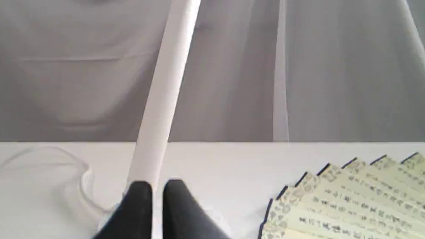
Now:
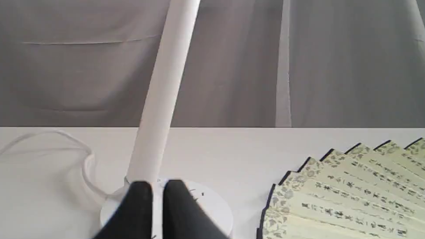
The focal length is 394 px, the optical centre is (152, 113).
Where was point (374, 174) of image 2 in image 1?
[371, 188]
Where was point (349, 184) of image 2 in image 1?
[346, 199]
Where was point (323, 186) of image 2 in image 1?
[320, 201]
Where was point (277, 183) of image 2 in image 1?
[274, 198]
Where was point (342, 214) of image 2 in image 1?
[339, 228]
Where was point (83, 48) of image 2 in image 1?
[81, 64]
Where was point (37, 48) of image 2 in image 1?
[36, 64]
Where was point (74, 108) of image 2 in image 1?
[72, 123]
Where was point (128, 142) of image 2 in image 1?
[126, 156]
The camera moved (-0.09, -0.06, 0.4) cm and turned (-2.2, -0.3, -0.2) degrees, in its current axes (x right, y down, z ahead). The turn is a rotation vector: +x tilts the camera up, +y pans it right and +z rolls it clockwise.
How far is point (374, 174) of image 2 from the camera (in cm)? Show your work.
Same point in image 1: (371, 188)
Lens distortion: small
Corrected for the turn = (371, 188) rotated by (2.2, 0.3, 0.2) degrees = (372, 173)
Parallax in x = 372 - 374 = -2 px, too small to triangulate
Estimated depth ≈ 55.6 cm
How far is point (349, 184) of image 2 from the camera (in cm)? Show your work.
Same point in image 1: (346, 199)
Lens distortion: small
Corrected for the turn = (346, 199) rotated by (2.2, 0.3, 0.2) degrees = (347, 184)
Parallax in x = 347 - 349 = -2 px, too small to triangulate
Estimated depth ≈ 52.9 cm
